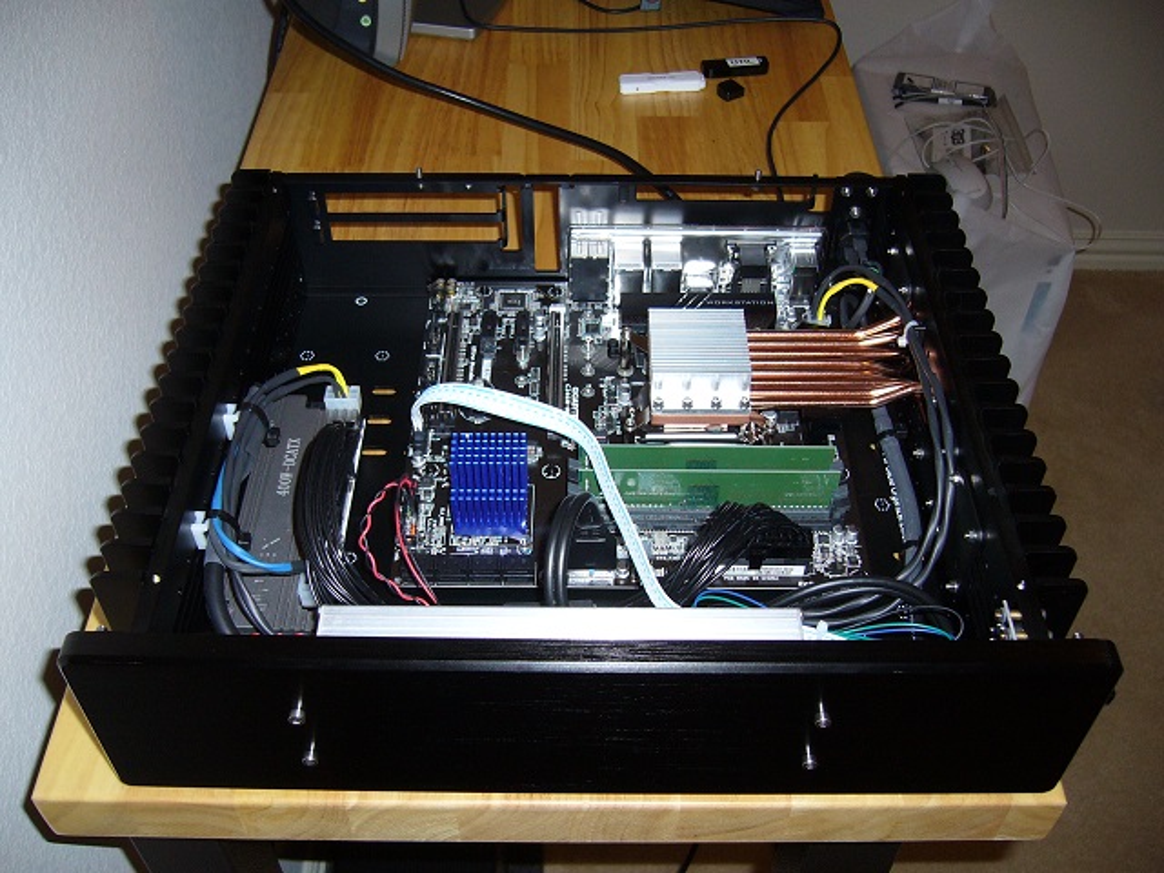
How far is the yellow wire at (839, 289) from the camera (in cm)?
69.9
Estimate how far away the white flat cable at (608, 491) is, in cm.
58.2
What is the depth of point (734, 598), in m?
0.542
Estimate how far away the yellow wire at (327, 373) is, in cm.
62.4
